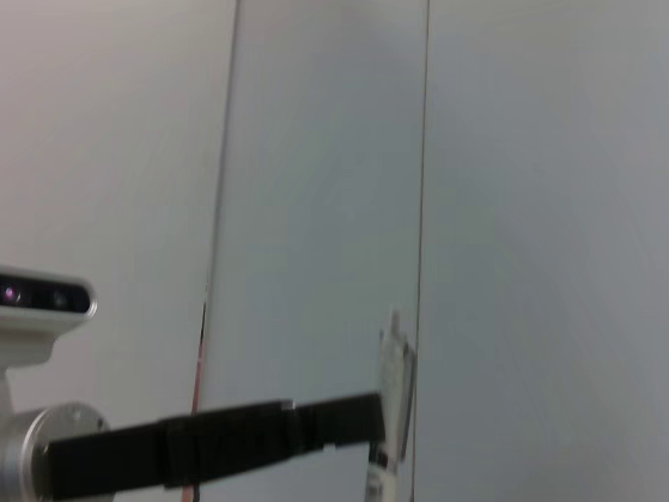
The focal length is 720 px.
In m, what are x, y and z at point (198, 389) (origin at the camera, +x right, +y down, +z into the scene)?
(-0.178, 0.182, 0.952)

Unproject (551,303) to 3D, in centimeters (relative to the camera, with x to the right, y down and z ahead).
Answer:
(16.7, 4.1, 55.7)

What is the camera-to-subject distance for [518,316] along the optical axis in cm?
57.9

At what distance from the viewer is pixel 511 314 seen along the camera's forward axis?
1.917 ft

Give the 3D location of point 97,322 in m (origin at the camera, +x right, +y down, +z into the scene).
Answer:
(-0.286, 0.087, 0.885)

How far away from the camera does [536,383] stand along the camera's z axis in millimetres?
555

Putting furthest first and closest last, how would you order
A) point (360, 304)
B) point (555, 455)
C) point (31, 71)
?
point (31, 71) → point (360, 304) → point (555, 455)

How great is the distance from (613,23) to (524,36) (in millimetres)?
85

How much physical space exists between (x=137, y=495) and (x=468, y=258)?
1.747ft

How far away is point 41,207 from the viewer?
0.862 m

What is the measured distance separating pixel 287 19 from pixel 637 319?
0.615 m

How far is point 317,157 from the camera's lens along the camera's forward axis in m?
0.836

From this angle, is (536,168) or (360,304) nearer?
(536,168)

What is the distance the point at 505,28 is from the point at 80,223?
1.777 ft

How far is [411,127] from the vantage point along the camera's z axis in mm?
718

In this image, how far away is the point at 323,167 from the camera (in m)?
0.825

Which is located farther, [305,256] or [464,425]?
[305,256]

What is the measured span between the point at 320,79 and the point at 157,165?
249mm

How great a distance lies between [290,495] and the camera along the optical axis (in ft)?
2.557

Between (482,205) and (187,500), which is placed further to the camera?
(187,500)

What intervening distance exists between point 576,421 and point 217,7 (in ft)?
2.500

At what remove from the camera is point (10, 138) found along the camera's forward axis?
84.8cm

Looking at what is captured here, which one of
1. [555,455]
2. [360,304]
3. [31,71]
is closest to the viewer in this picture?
[555,455]
